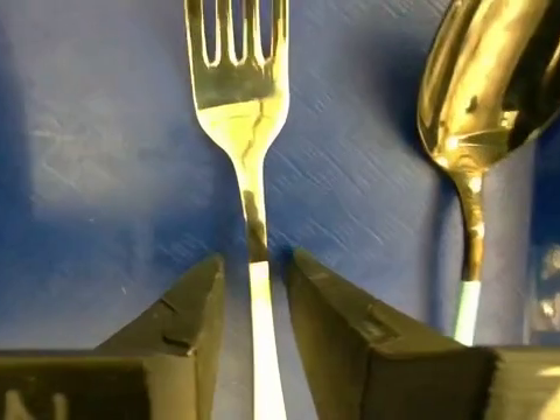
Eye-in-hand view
Prompt: What's the straight-line gap from fingertip to the spoon at 516,46 (centimetres)? Round it.
Response: Looks like 8 centimetres.

Prompt: Are my finger tips less than 4 centimetres off from the fork?
Response: no

